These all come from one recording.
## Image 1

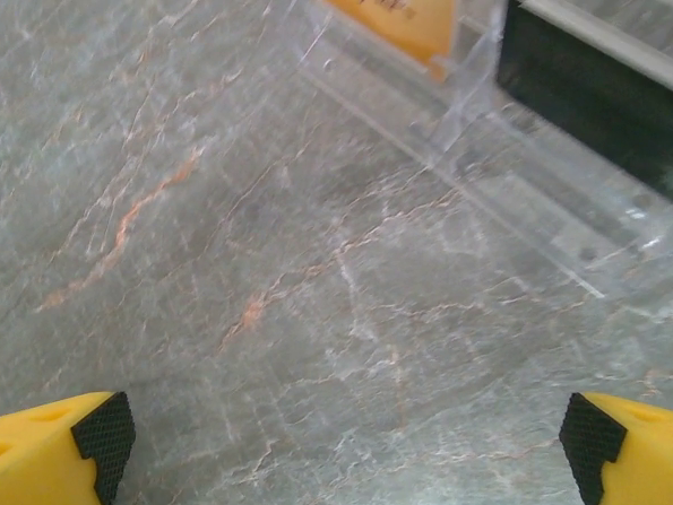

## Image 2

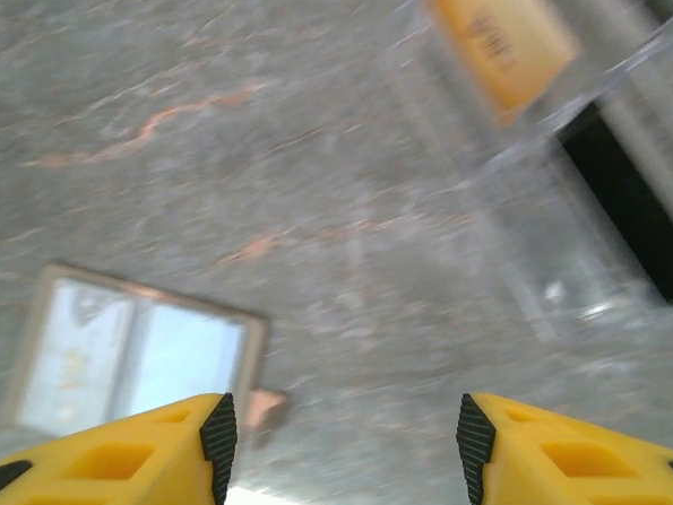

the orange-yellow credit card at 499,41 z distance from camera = 20 centimetres.
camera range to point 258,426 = 26 centimetres.
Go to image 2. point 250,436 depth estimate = 26 centimetres.
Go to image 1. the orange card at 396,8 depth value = 17 centimetres.
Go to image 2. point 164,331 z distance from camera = 27 centimetres.
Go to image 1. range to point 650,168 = 14 centimetres.
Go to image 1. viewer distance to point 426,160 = 22 centimetres.
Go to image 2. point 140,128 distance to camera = 30 centimetres.
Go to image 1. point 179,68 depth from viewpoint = 28 centimetres.
